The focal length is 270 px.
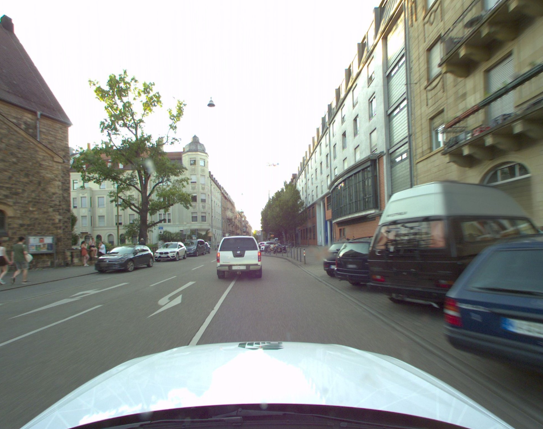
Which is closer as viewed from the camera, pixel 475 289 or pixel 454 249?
pixel 475 289

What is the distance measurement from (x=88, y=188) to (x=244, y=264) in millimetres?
53242

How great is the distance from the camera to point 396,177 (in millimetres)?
19370

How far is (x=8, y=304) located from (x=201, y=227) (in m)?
44.4

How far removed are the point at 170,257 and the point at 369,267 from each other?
18659mm

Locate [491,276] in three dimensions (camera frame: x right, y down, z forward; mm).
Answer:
(2601, 743, 3307)

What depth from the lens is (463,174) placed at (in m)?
12.1

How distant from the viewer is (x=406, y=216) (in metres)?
5.67

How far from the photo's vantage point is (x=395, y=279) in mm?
5421

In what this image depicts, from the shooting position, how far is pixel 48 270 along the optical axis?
1495 centimetres

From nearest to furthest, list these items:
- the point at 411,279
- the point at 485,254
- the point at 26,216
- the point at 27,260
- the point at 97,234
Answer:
the point at 485,254, the point at 411,279, the point at 27,260, the point at 26,216, the point at 97,234

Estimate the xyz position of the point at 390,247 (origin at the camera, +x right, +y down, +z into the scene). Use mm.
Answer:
(2482, 700, 5784)

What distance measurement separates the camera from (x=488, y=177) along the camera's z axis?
11175 mm

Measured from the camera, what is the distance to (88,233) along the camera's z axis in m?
49.6

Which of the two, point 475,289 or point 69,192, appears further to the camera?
point 69,192

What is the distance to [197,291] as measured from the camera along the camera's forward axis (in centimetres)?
808

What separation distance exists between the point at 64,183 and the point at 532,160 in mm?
26202

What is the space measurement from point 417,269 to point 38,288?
11913 millimetres

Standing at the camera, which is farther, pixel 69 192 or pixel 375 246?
pixel 69 192

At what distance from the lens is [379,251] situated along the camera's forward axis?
575 cm

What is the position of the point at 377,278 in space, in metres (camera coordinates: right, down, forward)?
(2.25, 1.36, 5.82)

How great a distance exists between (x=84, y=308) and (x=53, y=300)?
196 centimetres

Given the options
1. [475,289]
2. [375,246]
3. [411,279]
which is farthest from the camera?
[375,246]
